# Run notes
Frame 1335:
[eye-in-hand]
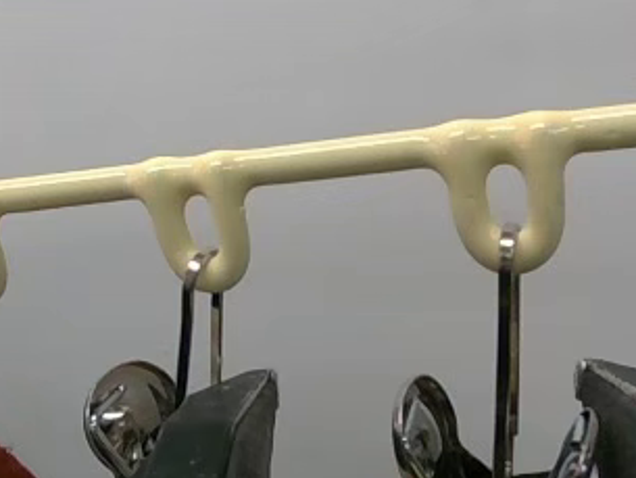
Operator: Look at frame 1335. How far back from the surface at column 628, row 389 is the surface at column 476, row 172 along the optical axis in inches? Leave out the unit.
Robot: 1.6
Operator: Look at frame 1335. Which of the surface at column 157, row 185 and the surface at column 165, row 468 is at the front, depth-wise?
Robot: surface at column 165, row 468
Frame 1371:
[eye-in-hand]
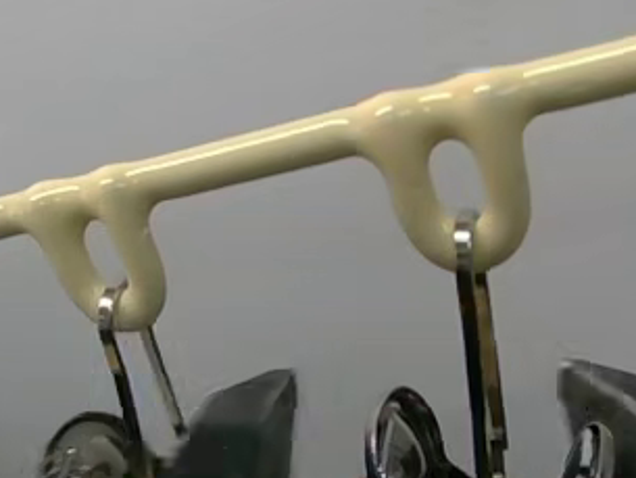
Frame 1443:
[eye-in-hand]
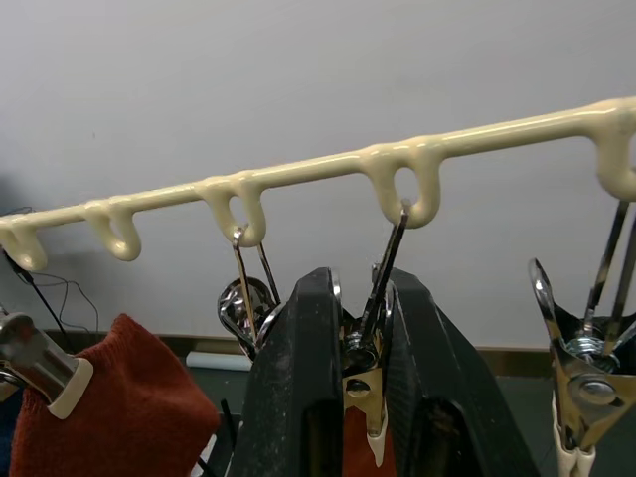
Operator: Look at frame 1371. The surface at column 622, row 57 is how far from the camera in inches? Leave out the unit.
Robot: 3.3
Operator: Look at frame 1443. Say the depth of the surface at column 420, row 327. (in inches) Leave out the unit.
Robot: 2.9
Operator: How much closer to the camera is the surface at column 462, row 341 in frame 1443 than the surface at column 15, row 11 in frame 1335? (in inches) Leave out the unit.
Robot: 29.6
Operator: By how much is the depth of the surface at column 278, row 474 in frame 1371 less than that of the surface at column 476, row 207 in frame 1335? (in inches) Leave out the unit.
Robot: 2.3
